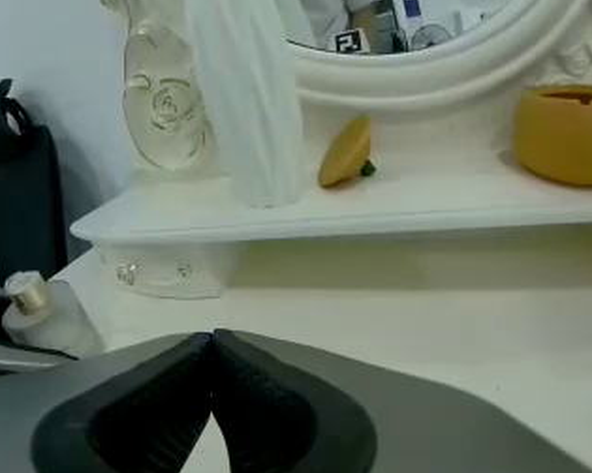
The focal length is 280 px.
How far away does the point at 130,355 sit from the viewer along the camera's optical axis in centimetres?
8.2

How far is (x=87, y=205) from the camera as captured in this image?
0.547m

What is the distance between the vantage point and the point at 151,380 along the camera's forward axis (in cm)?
7.1

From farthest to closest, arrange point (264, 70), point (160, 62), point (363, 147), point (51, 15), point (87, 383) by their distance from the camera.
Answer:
1. point (51, 15)
2. point (160, 62)
3. point (363, 147)
4. point (264, 70)
5. point (87, 383)

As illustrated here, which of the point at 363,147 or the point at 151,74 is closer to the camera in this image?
the point at 363,147

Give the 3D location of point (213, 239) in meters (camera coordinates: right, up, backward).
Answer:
(-0.064, -0.003, -0.216)

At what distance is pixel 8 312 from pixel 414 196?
326 mm

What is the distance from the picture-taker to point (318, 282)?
27.9 cm

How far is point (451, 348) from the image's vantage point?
0.648 feet

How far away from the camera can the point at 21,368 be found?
13.0 cm

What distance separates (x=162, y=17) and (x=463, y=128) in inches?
12.32

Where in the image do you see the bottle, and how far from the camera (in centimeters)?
(36, 306), 15.9 centimeters

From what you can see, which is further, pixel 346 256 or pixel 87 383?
pixel 346 256

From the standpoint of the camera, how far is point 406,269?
0.898ft

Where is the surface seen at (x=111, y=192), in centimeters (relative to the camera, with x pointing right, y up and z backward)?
(-38.1, 8.5, -50.3)

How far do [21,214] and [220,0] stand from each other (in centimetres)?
66.4

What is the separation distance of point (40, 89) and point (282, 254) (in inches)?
25.62

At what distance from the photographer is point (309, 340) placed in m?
0.225
